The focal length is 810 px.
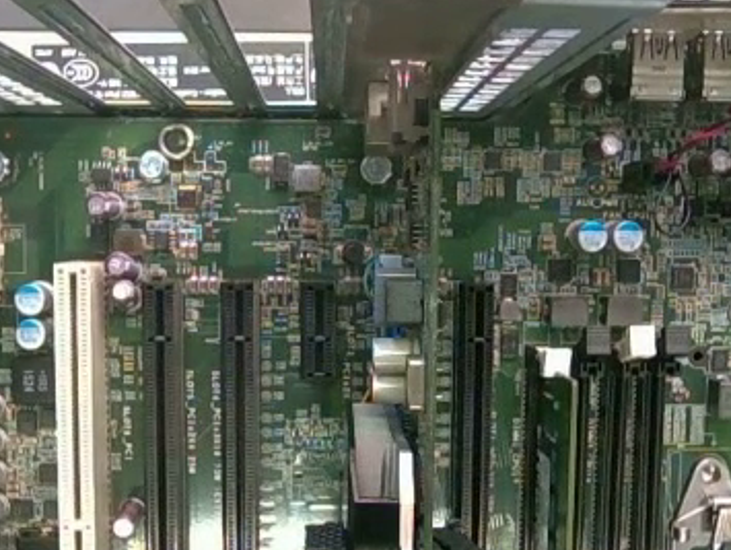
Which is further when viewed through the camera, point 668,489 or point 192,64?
point 668,489

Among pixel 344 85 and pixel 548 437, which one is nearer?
pixel 344 85

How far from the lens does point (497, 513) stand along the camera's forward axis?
0.722ft

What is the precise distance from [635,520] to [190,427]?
4.88 inches

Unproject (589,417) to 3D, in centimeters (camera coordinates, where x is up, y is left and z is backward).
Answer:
(-3.9, -6.1, -22.0)

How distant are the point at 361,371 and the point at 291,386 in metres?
0.019

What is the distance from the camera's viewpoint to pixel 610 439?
22.0 centimetres

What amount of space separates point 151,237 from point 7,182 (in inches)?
1.58

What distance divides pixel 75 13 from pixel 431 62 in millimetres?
59

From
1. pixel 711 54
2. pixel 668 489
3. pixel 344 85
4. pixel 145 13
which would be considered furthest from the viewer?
pixel 668 489

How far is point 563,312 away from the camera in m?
0.217

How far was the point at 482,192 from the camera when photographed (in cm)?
21.7

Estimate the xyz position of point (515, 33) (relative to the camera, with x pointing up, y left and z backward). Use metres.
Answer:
(0.037, -0.023, -0.124)

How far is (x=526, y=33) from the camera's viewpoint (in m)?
0.125

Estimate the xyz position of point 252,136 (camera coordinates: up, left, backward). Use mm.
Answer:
(36, 30, -214)

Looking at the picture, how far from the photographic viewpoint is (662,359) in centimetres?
21.0

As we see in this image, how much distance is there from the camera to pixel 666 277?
0.220 m

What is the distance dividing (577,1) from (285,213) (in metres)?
0.119

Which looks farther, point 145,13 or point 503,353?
point 503,353

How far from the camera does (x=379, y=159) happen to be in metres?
0.215

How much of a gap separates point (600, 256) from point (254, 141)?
0.097 m

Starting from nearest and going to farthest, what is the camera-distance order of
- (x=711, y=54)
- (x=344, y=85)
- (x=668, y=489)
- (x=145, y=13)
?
(x=145, y=13)
(x=344, y=85)
(x=711, y=54)
(x=668, y=489)

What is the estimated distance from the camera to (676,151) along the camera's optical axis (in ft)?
0.695
